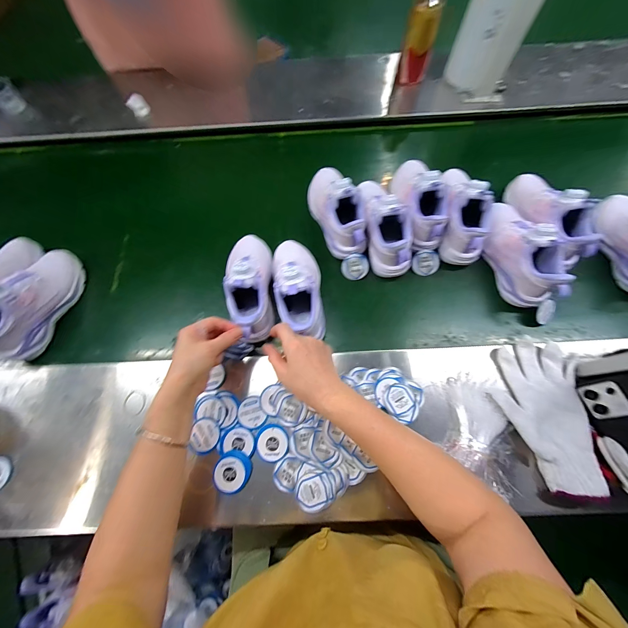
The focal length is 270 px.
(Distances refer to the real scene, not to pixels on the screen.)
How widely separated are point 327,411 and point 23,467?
457 millimetres

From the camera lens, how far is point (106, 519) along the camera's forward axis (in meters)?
0.288

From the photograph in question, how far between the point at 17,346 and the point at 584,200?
37.86 inches

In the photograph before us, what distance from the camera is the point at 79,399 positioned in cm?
42.7

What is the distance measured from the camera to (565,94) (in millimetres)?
655

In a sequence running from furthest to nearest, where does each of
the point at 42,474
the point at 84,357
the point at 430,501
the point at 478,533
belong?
the point at 84,357
the point at 42,474
the point at 430,501
the point at 478,533

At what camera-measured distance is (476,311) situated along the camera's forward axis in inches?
19.85

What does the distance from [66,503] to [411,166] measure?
2.737ft

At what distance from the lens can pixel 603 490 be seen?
1.147ft

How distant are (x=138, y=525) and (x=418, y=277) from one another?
0.547m

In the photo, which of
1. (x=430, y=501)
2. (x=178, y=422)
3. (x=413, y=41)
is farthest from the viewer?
(x=413, y=41)

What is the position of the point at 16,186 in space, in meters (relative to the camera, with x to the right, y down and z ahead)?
(-0.734, -0.313, 0.669)

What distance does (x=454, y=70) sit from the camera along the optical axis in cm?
64.5

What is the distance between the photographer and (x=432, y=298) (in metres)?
0.509

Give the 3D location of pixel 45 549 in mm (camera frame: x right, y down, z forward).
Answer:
(-684, 599, 692)

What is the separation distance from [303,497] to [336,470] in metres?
0.056

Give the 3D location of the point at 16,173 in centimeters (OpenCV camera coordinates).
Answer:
(-72.8, -34.4, 66.5)

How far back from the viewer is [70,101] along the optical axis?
0.655m

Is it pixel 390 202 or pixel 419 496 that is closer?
pixel 419 496

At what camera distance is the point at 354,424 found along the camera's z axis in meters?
0.315

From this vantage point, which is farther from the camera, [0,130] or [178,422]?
[0,130]

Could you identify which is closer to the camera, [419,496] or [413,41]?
[419,496]

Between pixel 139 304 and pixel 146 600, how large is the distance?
432mm
